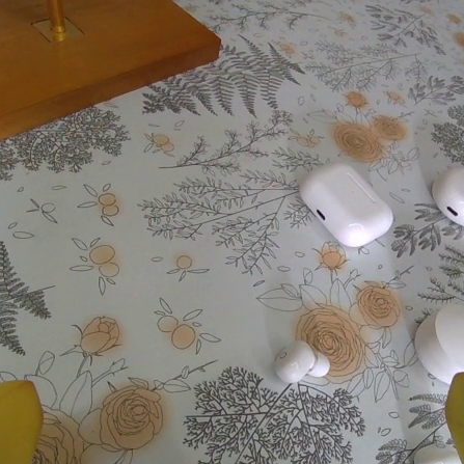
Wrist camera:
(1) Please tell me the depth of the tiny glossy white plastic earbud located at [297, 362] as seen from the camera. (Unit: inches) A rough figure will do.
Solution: Approximately 8 inches.
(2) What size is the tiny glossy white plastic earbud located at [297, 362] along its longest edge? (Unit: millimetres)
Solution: About 25 millimetres.
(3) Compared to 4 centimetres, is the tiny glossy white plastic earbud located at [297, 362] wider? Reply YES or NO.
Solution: NO
